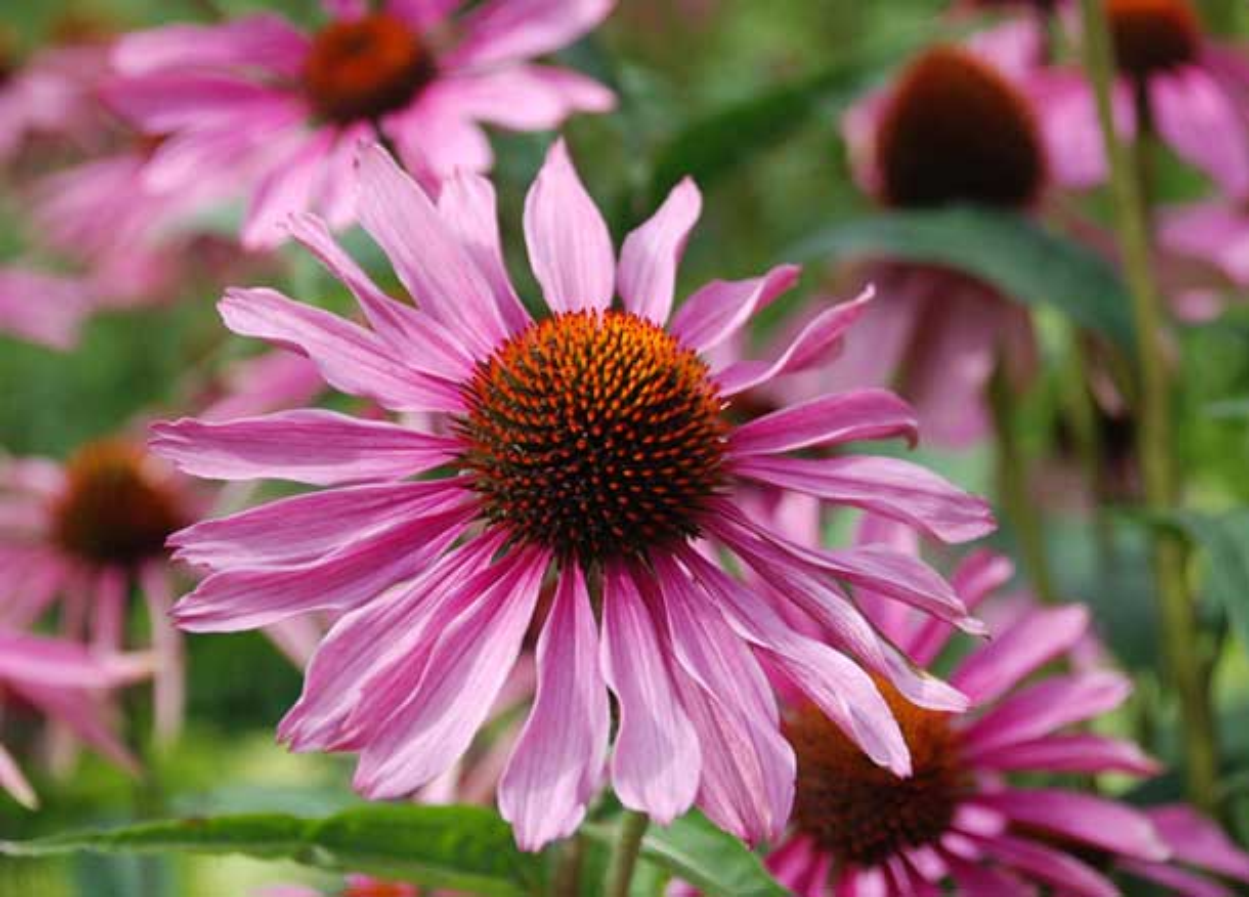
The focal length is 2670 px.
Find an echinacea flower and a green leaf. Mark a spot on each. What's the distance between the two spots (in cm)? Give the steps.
Echinacea flower: at (557, 504), depth ~ 31.2 cm
Green leaf: at (989, 261), depth ~ 41.6 cm
Offset across the image ~ 7.4 cm
Depth offset = 41.6 - 31.2 = 10.4 cm
Straight-line distance = sqrt(offset across the image**2 + depth offset**2) = sqrt(7.4**2 + 10.4**2) = 12.8 cm
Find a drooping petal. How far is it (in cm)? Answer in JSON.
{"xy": [302, 449], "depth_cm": 30.0}
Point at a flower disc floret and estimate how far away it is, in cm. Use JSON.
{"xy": [594, 437], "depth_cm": 31.9}
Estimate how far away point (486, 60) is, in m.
0.41
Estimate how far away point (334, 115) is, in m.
0.42
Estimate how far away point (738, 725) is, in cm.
28.1
